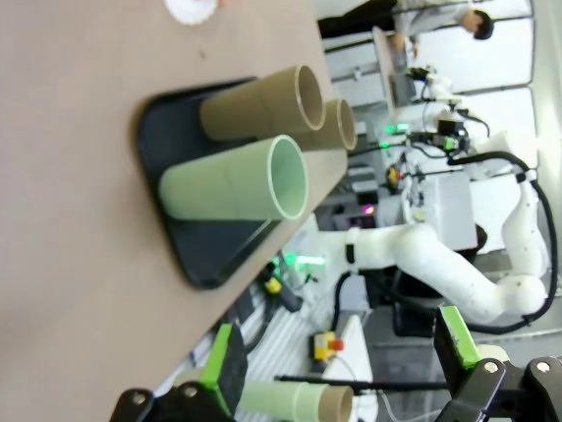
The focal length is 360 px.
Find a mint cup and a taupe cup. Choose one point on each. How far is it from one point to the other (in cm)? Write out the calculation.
Mint cup: at (254, 181), depth ≈ 33.0 cm
Taupe cup: at (274, 104), depth ≈ 41.8 cm
Offset across the image ≈ 9.5 cm
Depth offset = 41.8 - 33.0 = 8.8 cm
Distance = sqrt(offset across the image^2 + depth offset^2) = sqrt(9.5^2 + 8.8^2) = 12.9 cm
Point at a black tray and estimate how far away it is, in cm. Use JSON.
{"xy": [210, 249], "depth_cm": 47.4}
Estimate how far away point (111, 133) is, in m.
0.34
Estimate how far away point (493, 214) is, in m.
3.79
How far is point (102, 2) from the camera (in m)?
0.32
